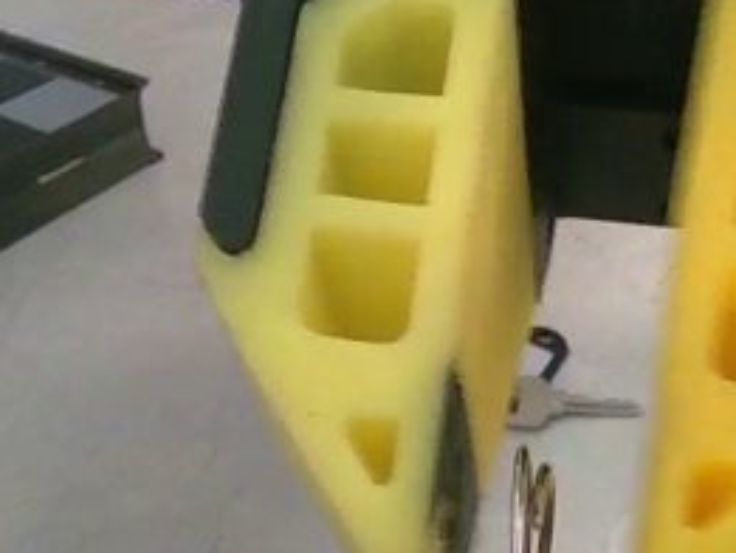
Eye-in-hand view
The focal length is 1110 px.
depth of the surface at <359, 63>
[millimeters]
109
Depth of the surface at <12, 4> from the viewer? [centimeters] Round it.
74
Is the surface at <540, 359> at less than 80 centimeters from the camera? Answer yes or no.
Yes.
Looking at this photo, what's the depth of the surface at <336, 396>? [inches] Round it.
4
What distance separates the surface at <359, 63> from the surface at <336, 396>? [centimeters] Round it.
3
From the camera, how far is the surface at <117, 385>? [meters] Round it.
0.42
